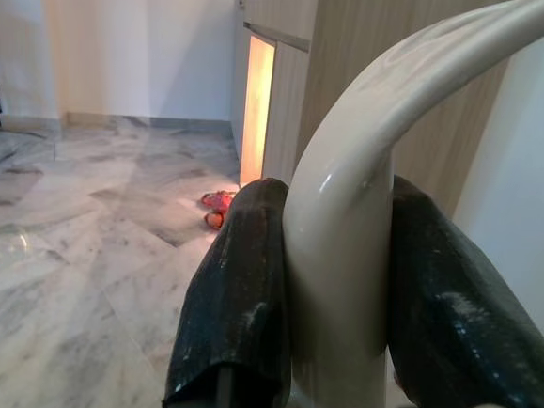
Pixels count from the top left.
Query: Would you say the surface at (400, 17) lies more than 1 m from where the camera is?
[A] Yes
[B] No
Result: B
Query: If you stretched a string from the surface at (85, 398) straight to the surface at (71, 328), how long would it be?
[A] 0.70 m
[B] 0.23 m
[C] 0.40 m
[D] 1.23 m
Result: B
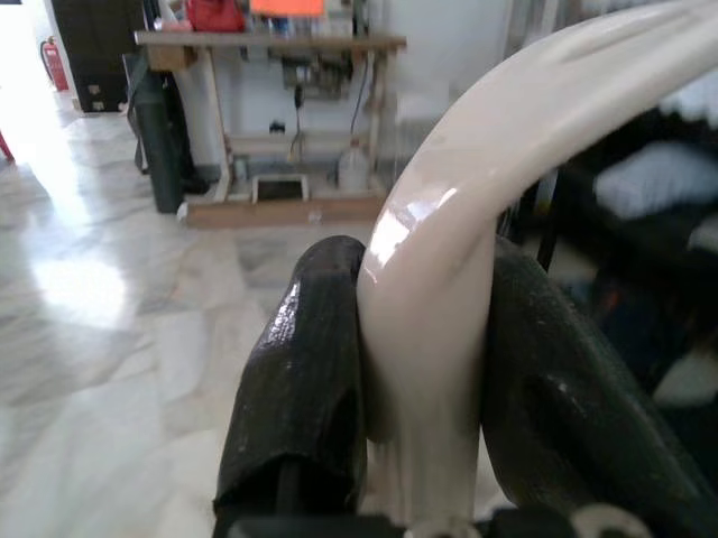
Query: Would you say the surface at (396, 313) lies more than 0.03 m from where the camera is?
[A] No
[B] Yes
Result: B
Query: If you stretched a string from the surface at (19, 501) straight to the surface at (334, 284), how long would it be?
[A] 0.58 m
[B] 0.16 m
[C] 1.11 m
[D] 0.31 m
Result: C
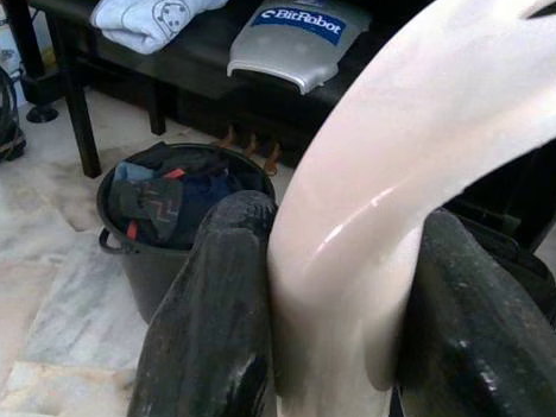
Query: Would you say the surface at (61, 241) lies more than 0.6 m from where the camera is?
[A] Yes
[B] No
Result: A
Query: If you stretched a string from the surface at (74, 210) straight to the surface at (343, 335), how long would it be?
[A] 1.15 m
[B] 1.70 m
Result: A
